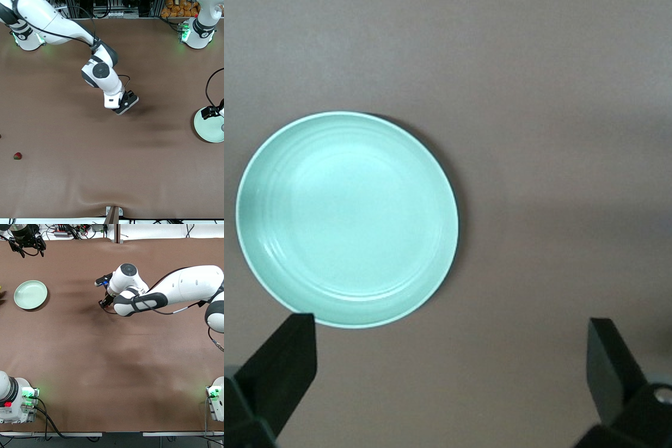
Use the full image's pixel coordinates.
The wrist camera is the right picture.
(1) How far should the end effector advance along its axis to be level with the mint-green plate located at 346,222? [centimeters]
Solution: 26.6 centimeters
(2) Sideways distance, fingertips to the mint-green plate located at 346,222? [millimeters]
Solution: left by 115 millimeters
